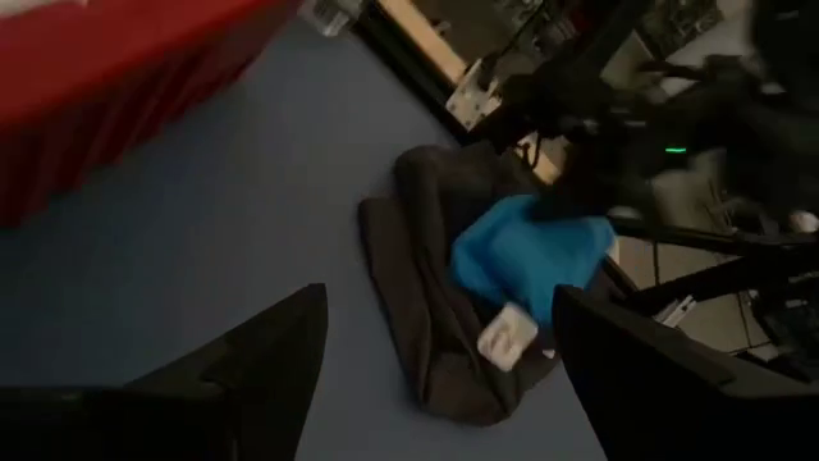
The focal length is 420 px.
Q1. Confirm or deny: the small white tag is wider than 24 mm. Answer yes or no.
A1. yes

Q2. I'd like the distance from the camera to the small white tag.
A2. 370 mm

Q3. Measure the small white tag for me, longest side.
A3. 54 mm

